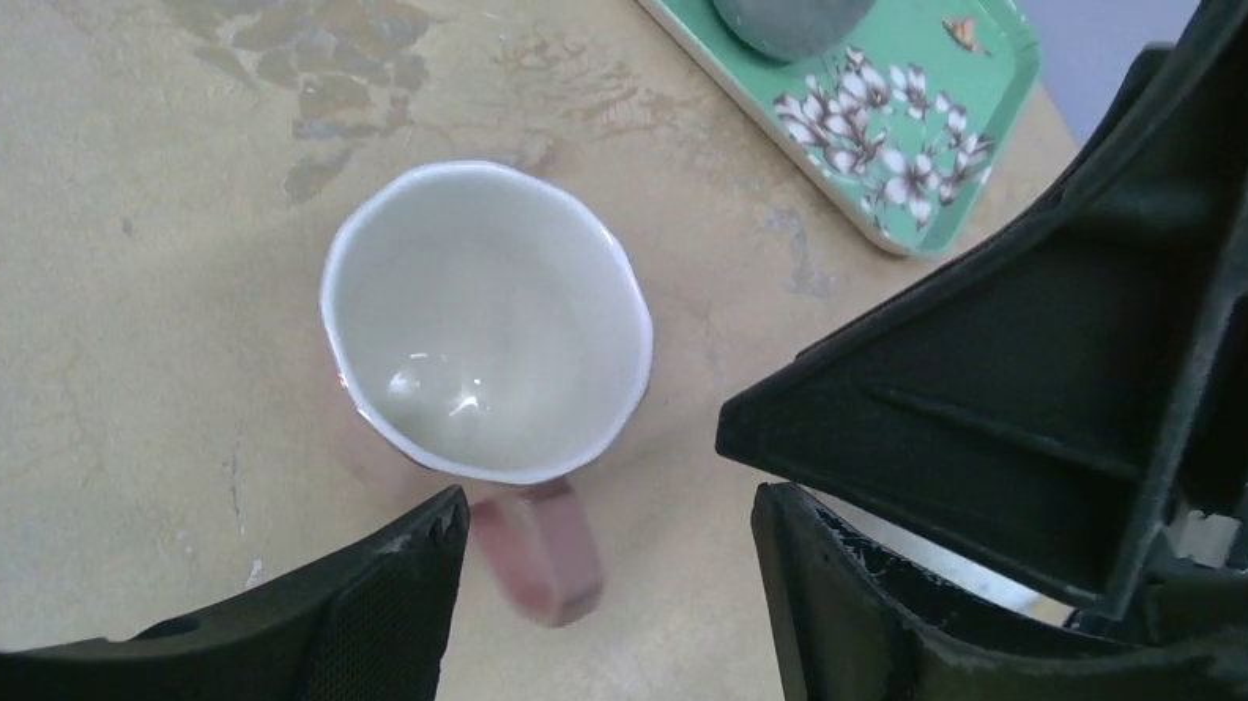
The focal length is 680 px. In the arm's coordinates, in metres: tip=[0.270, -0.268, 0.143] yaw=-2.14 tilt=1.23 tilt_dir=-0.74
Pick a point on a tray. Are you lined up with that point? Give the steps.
Tray: at (889, 114)
Where the gripper would land if lowered vertically: (488, 557)
Offset right in the picture ≈ 0.231 m
Offset up in the picture ≈ 0.292 m
Picture right, in the arm's axes = (cos(yaw), sin(yaw)) = (cos(-2.14), sin(-2.14)) = (-0.539, -0.842)
Picture up, in the arm's axes = (-sin(yaw), cos(yaw)) = (0.842, -0.539)
Move = offset right × picture right + offset up × picture up = 0.231 × (-0.539, -0.842) + 0.292 × (0.842, -0.539) = (0.121, -0.352) m
Goal = tip + move = (0.270, -0.268) + (0.121, -0.352) = (0.391, -0.620) m
Distance to move = √(0.121² + (-0.352)²) = 0.372 m
Lined up (within 0.02 m)? 0.372 ≥ 0.02, so no
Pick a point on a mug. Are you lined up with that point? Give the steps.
Mug: at (435, 292)
Where the gripper would land if lowered vertically: (488, 557)
Offset right in the picture ≈ -0.040 m
Offset up in the picture ≈ 0.062 m
Picture right, in the arm's axes = (cos(yaw), sin(yaw)) = (cos(-2.14), sin(-2.14)) = (-0.539, -0.842)
Picture up, in the arm's axes = (-sin(yaw), cos(yaw)) = (0.842, -0.539)
Move = offset right × picture right + offset up × picture up = -0.040 × (-0.539, -0.842) + 0.062 × (0.842, -0.539) = (0.074, 0.000) m
Goal = tip + move = (0.270, -0.268) + (0.074, 0.000) = (0.344, -0.268) m
Distance to move = √(0.074² + 0.000²) = 0.074 m
Lined up (within 0.02 m)? 0.074 ≥ 0.02, so no
